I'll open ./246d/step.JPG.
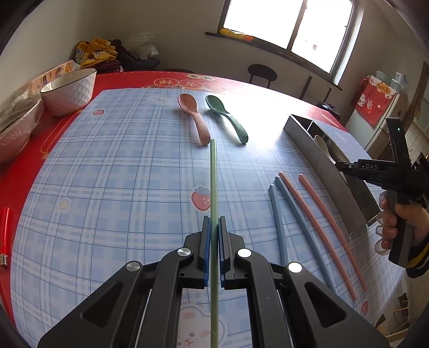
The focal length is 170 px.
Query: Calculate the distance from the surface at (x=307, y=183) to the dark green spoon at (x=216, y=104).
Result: about 230 millimetres
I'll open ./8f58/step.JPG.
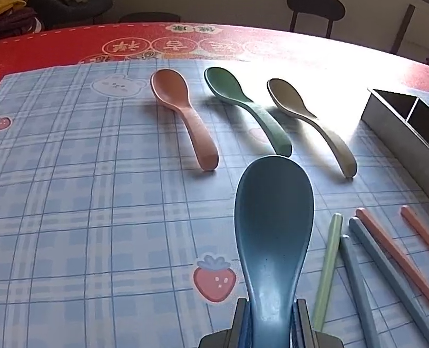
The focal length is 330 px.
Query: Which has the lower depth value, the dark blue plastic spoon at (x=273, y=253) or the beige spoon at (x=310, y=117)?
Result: the dark blue plastic spoon
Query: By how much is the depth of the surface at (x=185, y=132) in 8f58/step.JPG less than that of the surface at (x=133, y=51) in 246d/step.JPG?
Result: 415 millimetres
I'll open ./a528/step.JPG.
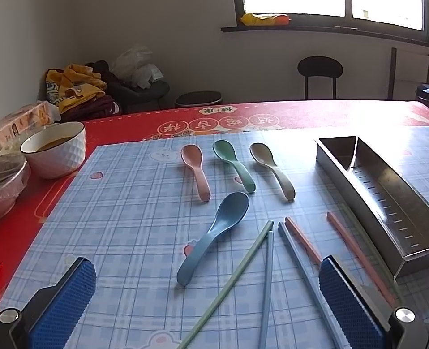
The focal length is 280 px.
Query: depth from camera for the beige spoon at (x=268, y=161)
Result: about 453 millimetres
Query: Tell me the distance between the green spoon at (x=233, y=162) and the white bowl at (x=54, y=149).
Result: about 323 millimetres
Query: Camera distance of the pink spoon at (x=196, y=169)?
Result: about 431 millimetres
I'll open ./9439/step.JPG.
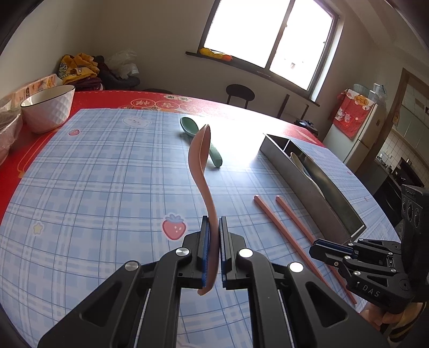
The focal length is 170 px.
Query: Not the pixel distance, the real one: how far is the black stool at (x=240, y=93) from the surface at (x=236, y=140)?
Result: about 1054 millimetres
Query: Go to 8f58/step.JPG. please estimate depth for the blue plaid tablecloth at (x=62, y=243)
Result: about 185 millimetres
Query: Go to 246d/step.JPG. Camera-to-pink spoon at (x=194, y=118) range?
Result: about 250 millimetres
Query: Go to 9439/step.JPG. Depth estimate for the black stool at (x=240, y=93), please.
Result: about 1212 millimetres
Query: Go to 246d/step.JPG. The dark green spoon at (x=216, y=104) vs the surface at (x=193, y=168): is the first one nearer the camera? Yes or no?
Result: no
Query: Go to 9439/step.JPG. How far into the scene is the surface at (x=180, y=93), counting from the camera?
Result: about 1161 millimetres
